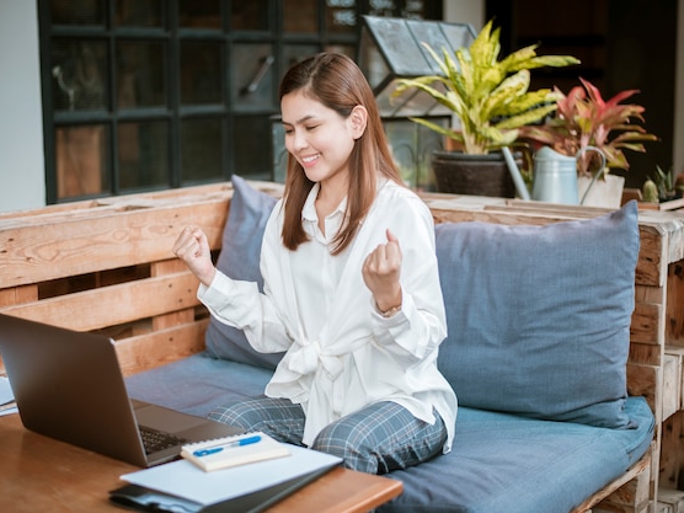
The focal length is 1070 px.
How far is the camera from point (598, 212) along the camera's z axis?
2540mm

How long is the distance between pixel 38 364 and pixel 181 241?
0.47 meters

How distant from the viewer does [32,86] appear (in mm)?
4148

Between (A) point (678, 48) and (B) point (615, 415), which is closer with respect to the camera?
(B) point (615, 415)

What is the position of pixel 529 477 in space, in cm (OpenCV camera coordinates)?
(34, 41, 197)

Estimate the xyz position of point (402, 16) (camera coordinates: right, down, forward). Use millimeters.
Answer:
(335, -1321, 5914)

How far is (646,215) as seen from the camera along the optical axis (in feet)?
8.11

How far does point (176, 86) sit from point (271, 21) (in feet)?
2.25

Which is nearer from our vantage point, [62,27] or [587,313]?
[587,313]

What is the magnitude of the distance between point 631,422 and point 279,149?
1.49 metres

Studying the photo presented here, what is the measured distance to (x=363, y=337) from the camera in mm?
2042

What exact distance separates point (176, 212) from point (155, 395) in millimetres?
524

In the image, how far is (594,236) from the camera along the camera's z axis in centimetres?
229

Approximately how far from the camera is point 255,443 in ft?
4.96

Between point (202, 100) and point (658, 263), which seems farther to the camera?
point (202, 100)

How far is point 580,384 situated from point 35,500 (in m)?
1.25

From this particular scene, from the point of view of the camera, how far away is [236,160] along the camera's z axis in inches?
199

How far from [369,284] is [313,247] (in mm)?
442

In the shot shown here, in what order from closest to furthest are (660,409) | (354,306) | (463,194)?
(354,306), (660,409), (463,194)

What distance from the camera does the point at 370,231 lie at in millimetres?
2071

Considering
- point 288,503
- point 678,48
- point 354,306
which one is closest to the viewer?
point 288,503

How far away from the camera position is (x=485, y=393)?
7.71 feet

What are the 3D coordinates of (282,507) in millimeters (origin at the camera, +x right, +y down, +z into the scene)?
(-75, 317, 1356)
